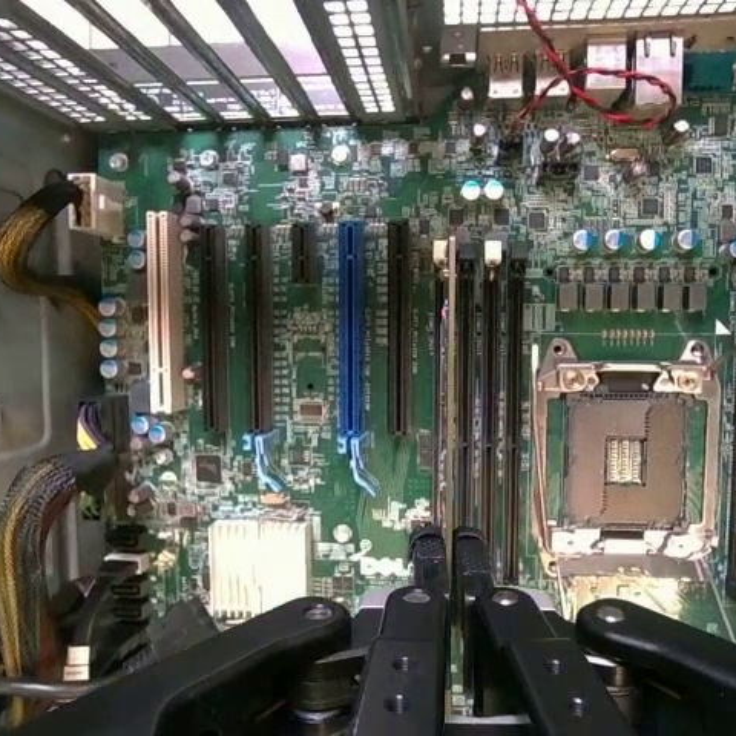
Suppose the planner flips the frame vertically. Which side, left or right, holds the large green motherboard at column 595, row 279? Right
Hooking the CPU socket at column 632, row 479 and towing it rightward across the picture would take it which way, toward the centre or away from the centre? Away from the centre
